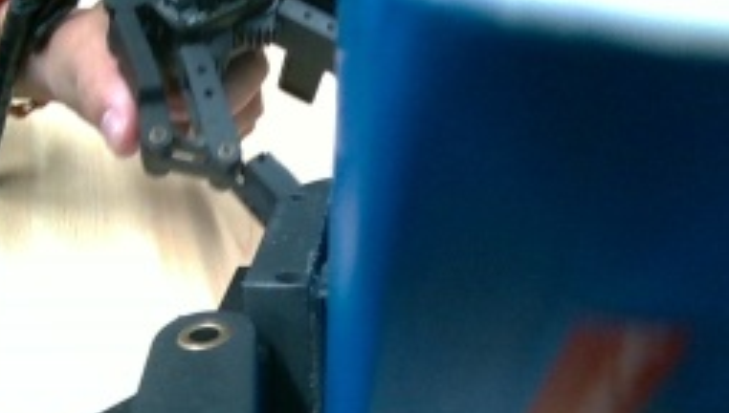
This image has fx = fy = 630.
Estimate the real-world distance between the surface at (121, 216) and the surface at (1, 391). Roughly is fine. Spell it out.
=> ten centimetres
How far does the surface at (314, 107) lie from the point of view of this shot? Roughly is fine. Spell it out.
=> forty-one centimetres
The surface at (121, 216) or the surface at (30, 18): which one is nearer the camera?
=> the surface at (30, 18)
Along the viewing direction, how far away is the surface at (107, 311)? Roughly is fine. Spell it out.
=> thirty centimetres
Tell which is farther away: the surface at (265, 64) or the surface at (12, 233).
=> the surface at (12, 233)
Is the surface at (1, 391) at less than 10 centimetres from the camera? Answer yes or no.
=> no
From the surface at (265, 64), how far is the surface at (314, 107)? Roughly is fine. Spell it out.
=> fifteen centimetres
